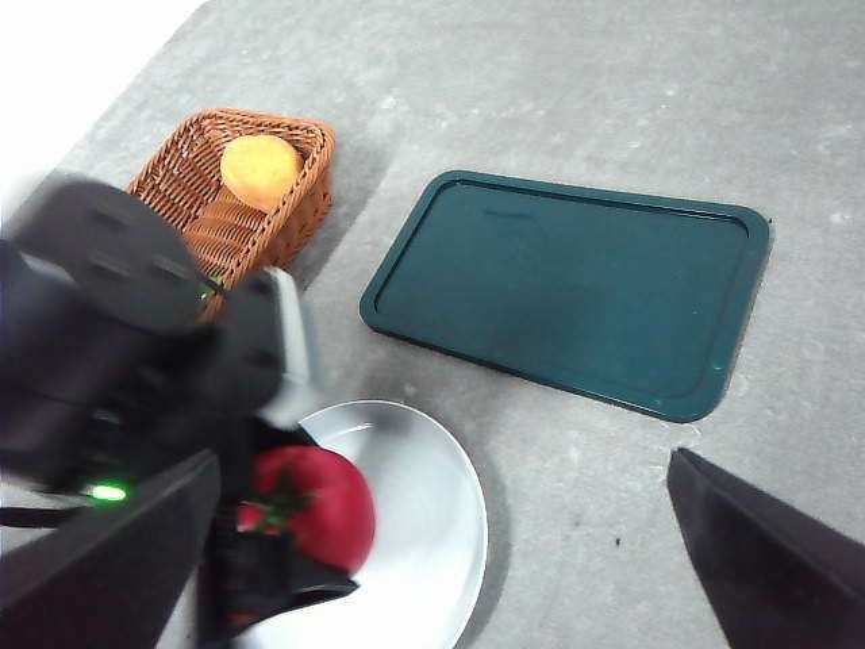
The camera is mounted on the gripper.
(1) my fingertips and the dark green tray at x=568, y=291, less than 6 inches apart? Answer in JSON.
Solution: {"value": false}
